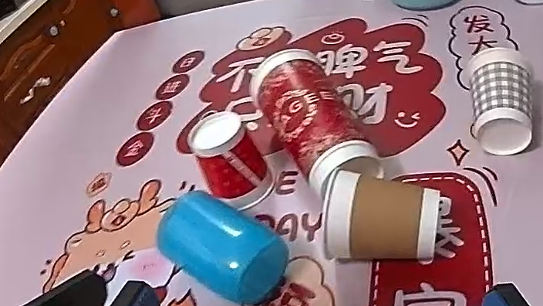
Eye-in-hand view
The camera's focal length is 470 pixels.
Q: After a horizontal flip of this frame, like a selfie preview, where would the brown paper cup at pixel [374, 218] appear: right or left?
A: left
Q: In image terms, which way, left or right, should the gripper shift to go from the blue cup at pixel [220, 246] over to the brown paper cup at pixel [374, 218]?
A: right
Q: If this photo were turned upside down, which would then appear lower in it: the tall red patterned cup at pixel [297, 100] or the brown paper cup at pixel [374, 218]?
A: the tall red patterned cup
